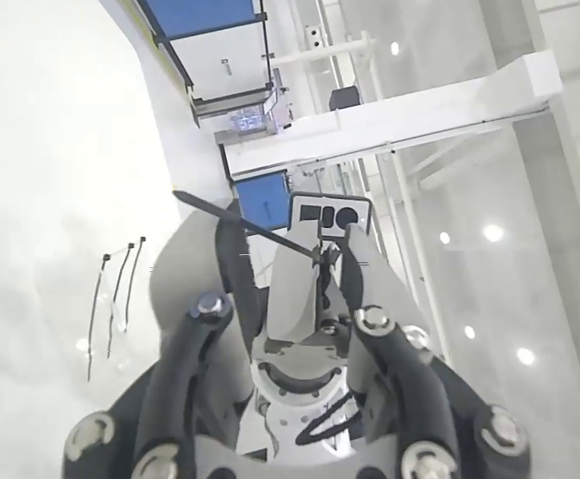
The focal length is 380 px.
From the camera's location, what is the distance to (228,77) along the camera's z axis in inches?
127.32

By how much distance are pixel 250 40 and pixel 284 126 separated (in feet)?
4.004

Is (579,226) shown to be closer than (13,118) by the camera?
No

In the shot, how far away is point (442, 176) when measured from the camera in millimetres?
4201

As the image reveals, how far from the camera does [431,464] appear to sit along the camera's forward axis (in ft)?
0.201

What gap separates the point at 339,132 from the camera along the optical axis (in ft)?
12.043

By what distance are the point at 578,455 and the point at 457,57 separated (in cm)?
390.7

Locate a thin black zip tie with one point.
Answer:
[239, 225]

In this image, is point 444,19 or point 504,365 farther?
point 504,365

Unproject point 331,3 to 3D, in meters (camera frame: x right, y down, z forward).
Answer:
(0.554, -3.105, 4.625)

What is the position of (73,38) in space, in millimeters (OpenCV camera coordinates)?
(-237, -220, 389)

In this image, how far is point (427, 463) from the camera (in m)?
0.061

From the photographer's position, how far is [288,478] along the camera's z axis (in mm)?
62

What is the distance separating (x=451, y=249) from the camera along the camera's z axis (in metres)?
4.384

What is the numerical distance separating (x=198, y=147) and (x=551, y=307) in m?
3.544

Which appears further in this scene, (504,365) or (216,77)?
(504,365)

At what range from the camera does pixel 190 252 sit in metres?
0.115

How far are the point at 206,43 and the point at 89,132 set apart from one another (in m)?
2.703
